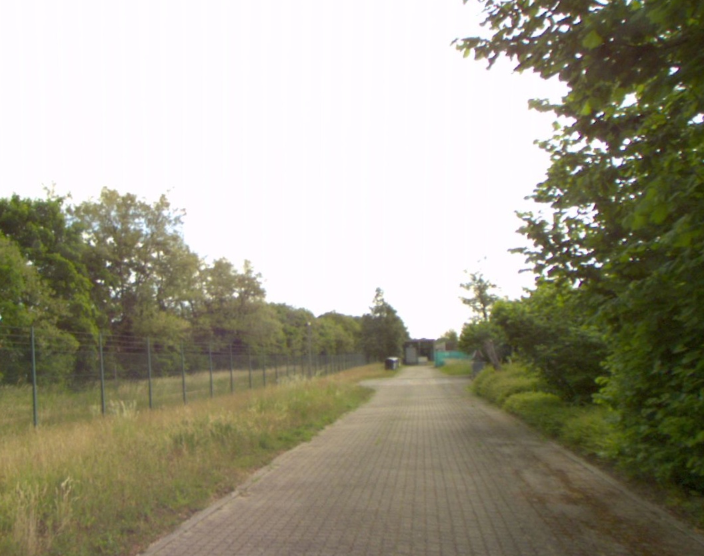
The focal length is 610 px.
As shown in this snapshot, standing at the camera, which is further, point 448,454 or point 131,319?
point 131,319

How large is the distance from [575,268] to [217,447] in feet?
19.4

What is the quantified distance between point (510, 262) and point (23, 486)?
21.5ft

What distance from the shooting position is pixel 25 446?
29.1 feet

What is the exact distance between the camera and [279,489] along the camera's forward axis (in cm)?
787

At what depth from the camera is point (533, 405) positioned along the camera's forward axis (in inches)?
616

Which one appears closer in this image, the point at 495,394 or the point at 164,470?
the point at 164,470

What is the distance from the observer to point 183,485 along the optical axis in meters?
7.17

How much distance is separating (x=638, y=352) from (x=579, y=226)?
1673mm

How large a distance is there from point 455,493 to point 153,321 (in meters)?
36.3

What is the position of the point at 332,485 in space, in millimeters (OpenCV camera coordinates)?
(-293, 2760, 7960)

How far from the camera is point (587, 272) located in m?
8.20

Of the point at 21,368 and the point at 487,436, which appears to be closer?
the point at 487,436

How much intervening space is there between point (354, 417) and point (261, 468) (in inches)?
386

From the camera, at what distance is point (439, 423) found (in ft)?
52.4

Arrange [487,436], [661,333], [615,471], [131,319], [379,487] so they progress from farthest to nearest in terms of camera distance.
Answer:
[131,319]
[487,436]
[615,471]
[379,487]
[661,333]

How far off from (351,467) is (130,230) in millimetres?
35095

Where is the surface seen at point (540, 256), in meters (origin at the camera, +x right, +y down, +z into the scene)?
(2.19, -0.22, 8.38)

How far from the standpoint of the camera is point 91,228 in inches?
1573

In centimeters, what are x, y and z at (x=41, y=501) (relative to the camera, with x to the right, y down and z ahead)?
(-332, 236, 574)

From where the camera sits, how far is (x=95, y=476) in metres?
6.89

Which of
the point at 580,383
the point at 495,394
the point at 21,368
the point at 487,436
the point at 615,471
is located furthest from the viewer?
the point at 21,368

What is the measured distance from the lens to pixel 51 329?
2813 centimetres
